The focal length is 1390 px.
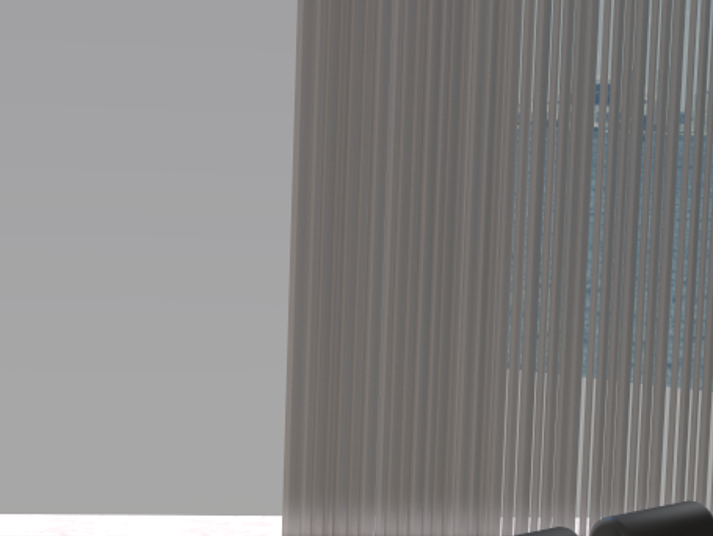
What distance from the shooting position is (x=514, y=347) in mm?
3268

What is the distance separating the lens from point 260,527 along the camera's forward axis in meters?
3.44

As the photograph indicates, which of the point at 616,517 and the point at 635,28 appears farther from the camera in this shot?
the point at 635,28

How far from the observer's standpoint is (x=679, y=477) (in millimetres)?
3331

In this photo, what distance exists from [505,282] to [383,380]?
37 cm

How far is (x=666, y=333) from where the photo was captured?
3320 millimetres

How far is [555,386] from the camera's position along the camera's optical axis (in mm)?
3319

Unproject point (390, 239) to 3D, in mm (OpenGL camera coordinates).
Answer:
(81, 68, -3219)

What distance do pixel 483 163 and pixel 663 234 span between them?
46 centimetres

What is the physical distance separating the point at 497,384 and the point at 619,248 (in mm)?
432

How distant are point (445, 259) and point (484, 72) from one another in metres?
0.45

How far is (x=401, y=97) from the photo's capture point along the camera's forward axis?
3.18 metres

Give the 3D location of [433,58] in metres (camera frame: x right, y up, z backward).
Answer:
(0.18, 0.48, -3.19)

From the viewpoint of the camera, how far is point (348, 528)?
329 centimetres

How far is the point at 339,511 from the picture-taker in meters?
3.28

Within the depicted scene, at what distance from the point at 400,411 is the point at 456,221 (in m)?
0.47

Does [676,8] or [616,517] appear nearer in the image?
[616,517]

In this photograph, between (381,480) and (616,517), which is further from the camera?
(381,480)

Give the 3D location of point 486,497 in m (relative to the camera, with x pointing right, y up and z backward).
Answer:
(0.31, -0.55, -3.34)

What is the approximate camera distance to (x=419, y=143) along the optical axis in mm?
3220

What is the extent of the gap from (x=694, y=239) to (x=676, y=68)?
408mm
